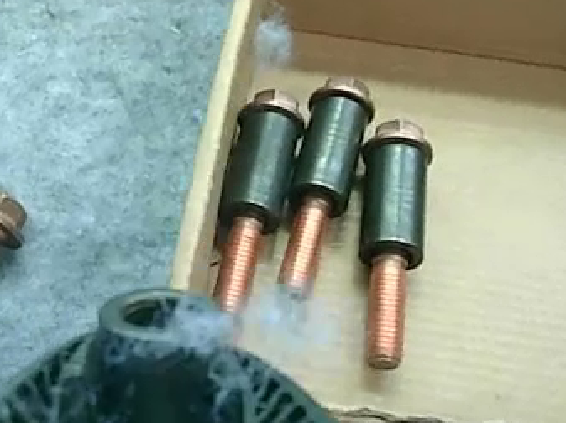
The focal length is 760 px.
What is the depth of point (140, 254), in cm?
22.0
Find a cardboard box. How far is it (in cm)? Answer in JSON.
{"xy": [555, 69], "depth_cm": 26.2}
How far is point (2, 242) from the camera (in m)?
0.215
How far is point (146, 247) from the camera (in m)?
0.221
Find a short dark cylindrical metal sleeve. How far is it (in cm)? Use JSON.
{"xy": [393, 183], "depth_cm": 21.5}
